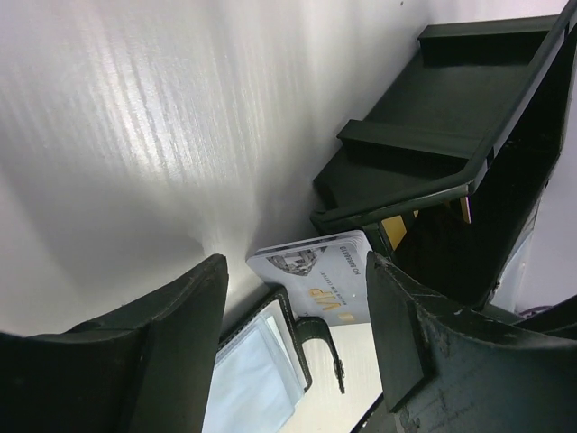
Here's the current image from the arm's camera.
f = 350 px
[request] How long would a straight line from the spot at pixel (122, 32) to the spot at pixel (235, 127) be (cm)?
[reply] about 5.2 centimeters
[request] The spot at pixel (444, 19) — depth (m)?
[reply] about 0.238 meters
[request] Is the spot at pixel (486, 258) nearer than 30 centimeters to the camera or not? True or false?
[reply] true
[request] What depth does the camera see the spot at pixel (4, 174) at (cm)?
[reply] about 9.7 centimeters
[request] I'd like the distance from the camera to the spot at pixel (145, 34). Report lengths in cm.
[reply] about 11.2 centimeters
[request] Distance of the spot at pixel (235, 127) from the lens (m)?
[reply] about 0.146 meters
